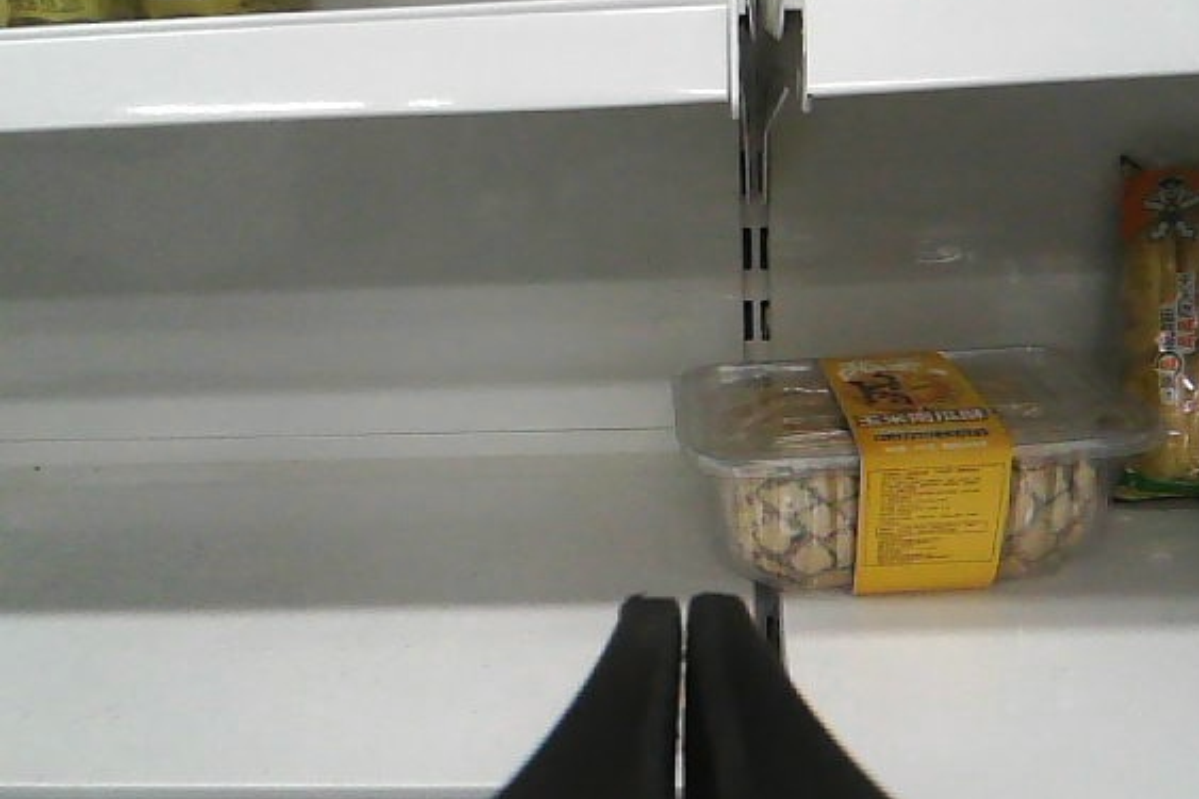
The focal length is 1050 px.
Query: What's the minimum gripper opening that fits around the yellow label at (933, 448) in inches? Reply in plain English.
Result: Width-wise, the yellow label at (933, 448) comes in at 2.8 in.
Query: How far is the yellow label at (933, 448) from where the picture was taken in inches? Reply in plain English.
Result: The scene depth at the yellow label at (933, 448) is 20.0 in.
